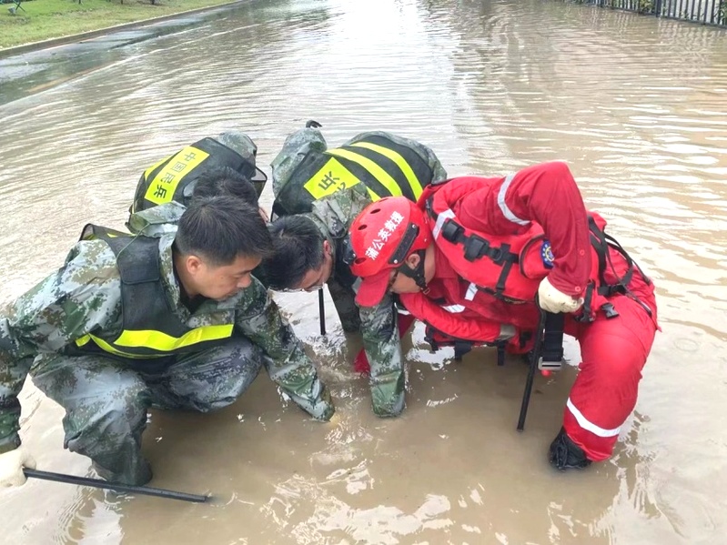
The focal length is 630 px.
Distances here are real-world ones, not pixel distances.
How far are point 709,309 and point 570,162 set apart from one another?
238 centimetres

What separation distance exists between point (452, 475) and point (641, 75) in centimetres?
711

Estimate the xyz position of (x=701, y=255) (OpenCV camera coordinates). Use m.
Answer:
(2.01, -0.10, 3.72)

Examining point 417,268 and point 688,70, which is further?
point 688,70

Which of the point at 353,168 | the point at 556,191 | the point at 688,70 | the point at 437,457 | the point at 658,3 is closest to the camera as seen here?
the point at 556,191

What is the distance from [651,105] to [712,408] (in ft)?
16.1

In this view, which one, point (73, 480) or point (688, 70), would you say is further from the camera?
point (688, 70)

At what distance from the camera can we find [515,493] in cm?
235

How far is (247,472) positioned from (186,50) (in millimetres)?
13270

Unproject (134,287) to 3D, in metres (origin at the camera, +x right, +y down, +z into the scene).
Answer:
(-0.83, 0.05, 2.27)

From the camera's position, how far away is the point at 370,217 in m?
2.55

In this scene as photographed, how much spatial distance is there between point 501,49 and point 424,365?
8992 mm

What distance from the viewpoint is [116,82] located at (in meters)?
10.9

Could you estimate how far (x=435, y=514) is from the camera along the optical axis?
7.55ft

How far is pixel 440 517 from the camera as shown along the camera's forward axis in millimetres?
2285

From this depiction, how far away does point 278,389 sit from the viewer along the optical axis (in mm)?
3084

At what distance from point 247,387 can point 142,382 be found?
0.50 m

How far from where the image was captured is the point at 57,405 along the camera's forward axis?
3.00 metres

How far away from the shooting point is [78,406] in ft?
7.64

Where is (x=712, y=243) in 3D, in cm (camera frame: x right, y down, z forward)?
(214, -18, 383)

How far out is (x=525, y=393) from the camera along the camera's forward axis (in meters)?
2.55

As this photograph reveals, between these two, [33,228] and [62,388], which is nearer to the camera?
[62,388]

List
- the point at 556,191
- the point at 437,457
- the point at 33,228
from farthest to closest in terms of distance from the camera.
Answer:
the point at 33,228 > the point at 437,457 > the point at 556,191
